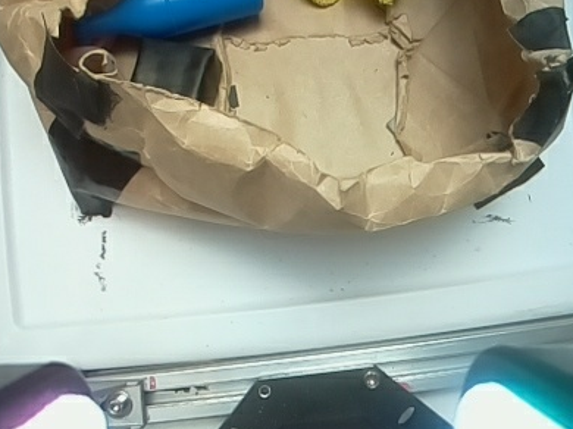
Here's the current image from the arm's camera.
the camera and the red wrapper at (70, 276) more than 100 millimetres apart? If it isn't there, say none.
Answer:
none
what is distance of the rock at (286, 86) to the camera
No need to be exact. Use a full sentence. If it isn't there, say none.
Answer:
none
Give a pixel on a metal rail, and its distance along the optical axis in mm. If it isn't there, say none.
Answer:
(437, 354), 287 millimetres
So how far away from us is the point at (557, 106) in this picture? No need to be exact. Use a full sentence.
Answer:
The distance from the camera to the point at (557, 106) is 198 millimetres.
